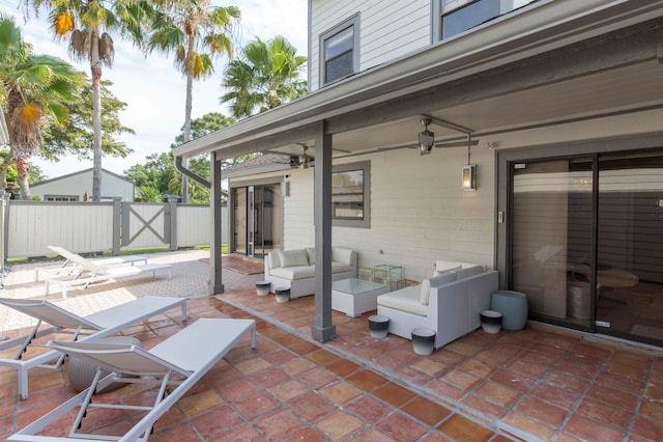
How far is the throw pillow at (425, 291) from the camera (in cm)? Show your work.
Edges: (425, 278), (424, 305)
True span ~ 30.8 cm
Apparent span = sqrt((425 - 424)**2 + (305 - 278)**2) = 27 px
Focal length ~ 340 px
Distance = focal length * true span / apparent span = 340 * 30.8 / 27 = 387.9 cm
